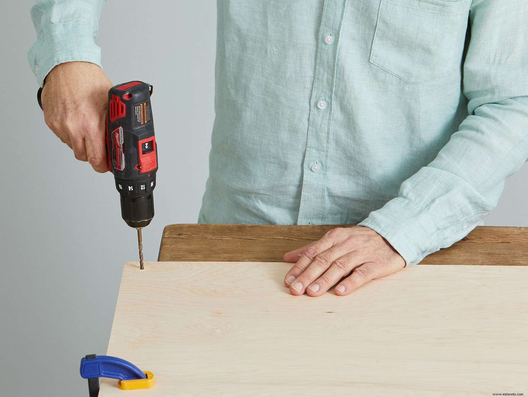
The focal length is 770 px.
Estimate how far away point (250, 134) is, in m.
1.144
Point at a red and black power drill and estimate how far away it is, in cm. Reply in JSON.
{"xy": [132, 151], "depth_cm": 96.6}
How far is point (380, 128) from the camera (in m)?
1.111
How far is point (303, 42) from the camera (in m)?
1.071
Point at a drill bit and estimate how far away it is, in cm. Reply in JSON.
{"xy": [140, 248], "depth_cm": 102.3}
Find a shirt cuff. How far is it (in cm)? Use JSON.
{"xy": [405, 228], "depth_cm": 102.2}
